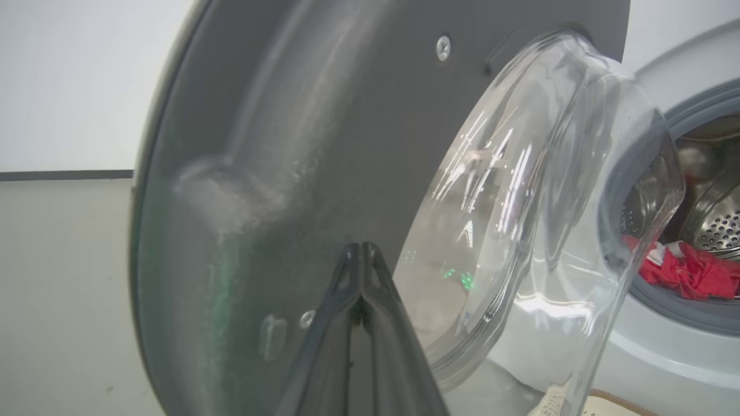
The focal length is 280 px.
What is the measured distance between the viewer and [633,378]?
0.419 meters

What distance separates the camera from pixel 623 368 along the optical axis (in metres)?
0.424

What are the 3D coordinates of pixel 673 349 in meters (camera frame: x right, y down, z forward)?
(0.455, 0.220, 0.388)

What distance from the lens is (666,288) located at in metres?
0.409

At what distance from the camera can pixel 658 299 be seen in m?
0.397

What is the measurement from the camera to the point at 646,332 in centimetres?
40.5

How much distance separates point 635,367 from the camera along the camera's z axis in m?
0.415

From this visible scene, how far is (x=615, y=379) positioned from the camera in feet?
1.430

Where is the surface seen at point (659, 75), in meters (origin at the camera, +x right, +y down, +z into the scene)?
(0.344, -0.149, 0.311)

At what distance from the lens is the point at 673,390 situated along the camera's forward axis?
388 mm

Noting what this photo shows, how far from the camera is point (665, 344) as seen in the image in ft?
1.289
